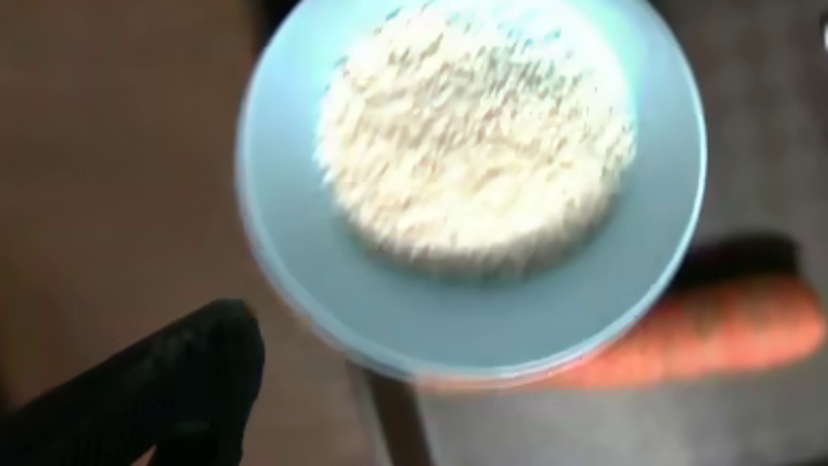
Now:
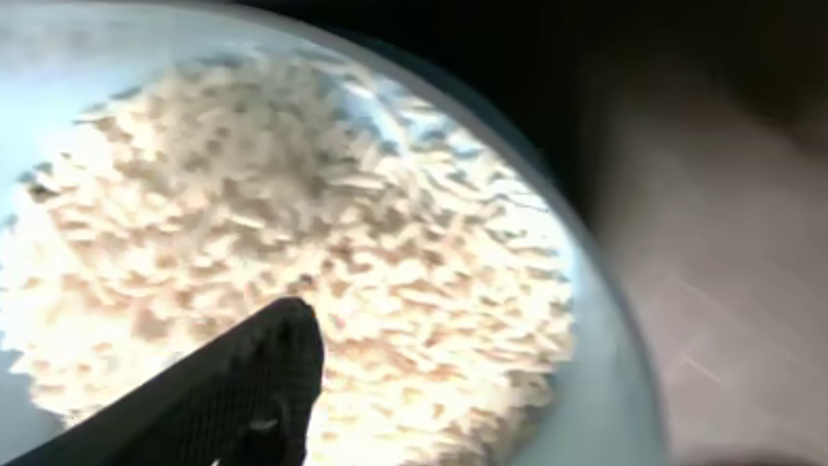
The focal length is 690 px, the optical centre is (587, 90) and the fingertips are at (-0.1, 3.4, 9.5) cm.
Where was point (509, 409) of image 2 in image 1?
[600, 195]
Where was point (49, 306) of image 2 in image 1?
[349, 135]
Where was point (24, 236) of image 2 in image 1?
[334, 96]
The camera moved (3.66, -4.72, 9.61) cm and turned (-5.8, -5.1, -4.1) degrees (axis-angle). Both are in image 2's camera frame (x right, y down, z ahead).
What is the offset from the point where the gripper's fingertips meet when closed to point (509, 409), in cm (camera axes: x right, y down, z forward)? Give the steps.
Match in image 1: (600, 195)
Lens distortion: small
Without the rotation = (600, 195) rotated by (5.8, 5.1, 4.1) degrees = (656, 128)
Shift in y = 128 − 409 = -281 px
Pixels from centre = 128 − 90 = 38 px
Depth = (focal length × move down − pixels from centre × move ahead) / shift = (690 × (-4.72) − 38 × 9.61) / (-281) = (-3256.8 − 365.18) / (-281) = -3621.98 / (-281) = 12.9 cm
Right of the camera = (x − centre x) × depth / focal length = (509 − 587) × 12.9 / 690 = -1.5 cm
Down from the camera = (y − centre y) × depth / focal length = (409 − 90) × 12.9 / 690 = 6.0 cm
From the fingertips = (right, down, depth) − fingertips = (-1.5, 6.0, 12.9) − (-0.1, 3.4, 9.5) = (-1.4, 2.6, 3.4) cm
Between the fingers? no
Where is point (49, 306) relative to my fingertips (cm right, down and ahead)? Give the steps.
Match in image 1: (349, 135)
Lens distortion: small
Without the rotation = (349, 135) rotated by (5.8, 5.1, 4.1) degrees = (416, 50)
Shift in x = 416 − 49 = 367 px
Pixels from centre = 416 − 587 = -171 px
Depth = (focal length × move right − pixels from centre × move ahead) / shift = (690 × 3.66 − (-171) × 9.61) / 367 = (2525.4 − (-1643.31)) / 367 = 4168.71 / 367 = 11.4 cm
Right of the camera = (x − centre x) × depth / focal length = (49 − 587) × 11.4 / 690 = -8.9 cm
Down from the camera = (y − centre y) × depth / focal length = (306 − 90) × 11.4 / 690 = 3.6 cm
From the fingertips = (right, down, depth) − fingertips = (-8.9, 3.6, 11.4) − (-0.1, 3.4, 9.5) = (-8.8, 0.2, 1.9) cm
Between the fingers? no
